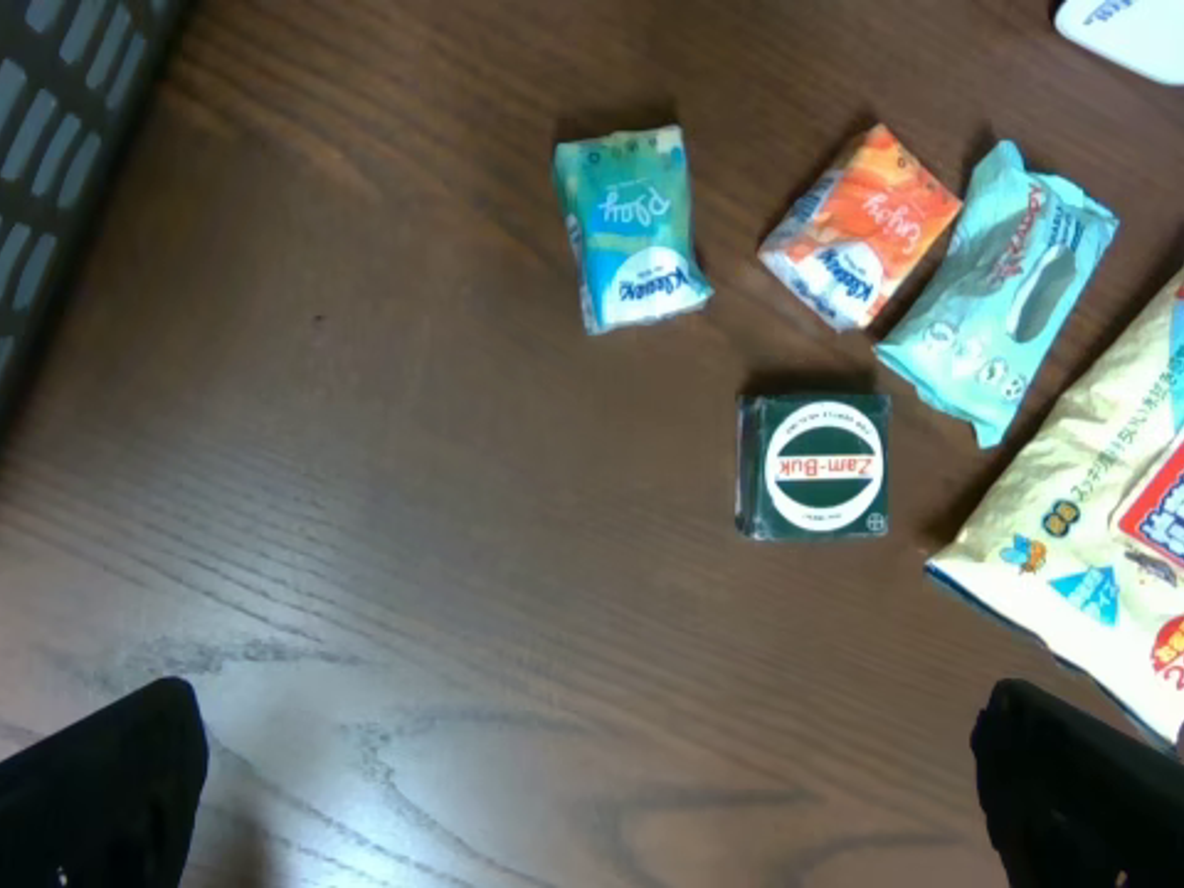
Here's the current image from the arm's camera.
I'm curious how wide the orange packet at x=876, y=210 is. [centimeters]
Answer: 7.3cm
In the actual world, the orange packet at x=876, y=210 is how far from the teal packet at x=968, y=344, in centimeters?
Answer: 6.9cm
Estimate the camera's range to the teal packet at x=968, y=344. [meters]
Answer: 0.341m
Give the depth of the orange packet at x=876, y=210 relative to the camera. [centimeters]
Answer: 33.2cm
